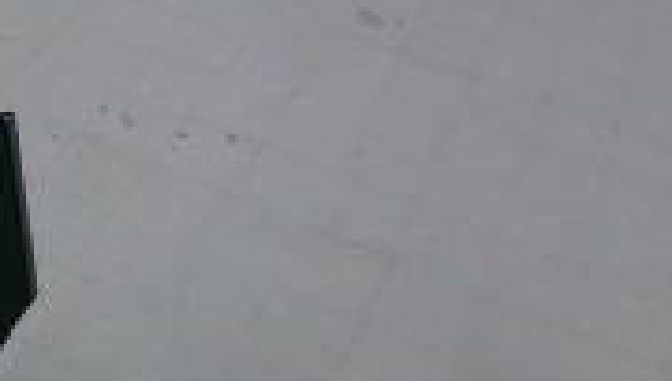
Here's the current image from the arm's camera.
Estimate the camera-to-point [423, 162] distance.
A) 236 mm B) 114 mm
A)
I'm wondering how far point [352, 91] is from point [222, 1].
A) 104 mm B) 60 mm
B)
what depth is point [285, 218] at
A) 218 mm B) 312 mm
A)
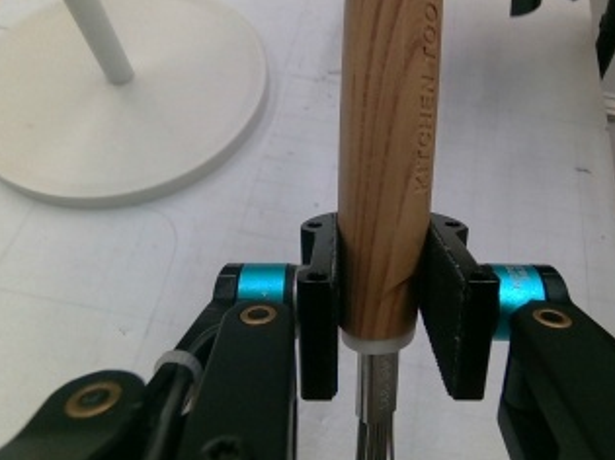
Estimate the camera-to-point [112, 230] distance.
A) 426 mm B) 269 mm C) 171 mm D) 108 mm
B)
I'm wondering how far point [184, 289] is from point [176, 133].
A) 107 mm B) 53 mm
A)
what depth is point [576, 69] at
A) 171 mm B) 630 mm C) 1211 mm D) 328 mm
D)
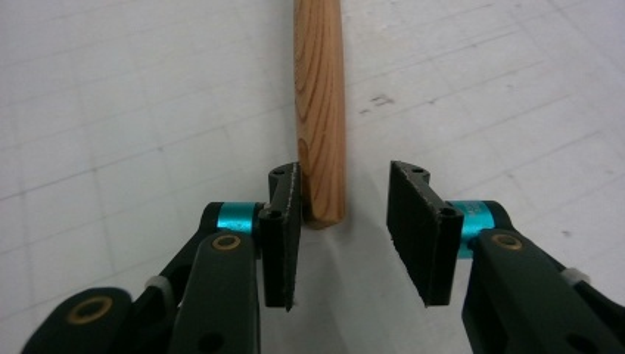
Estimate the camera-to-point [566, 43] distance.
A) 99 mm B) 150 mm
B)
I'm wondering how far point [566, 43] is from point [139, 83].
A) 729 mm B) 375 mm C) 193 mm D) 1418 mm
C)
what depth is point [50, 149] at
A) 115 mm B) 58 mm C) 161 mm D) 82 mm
A)
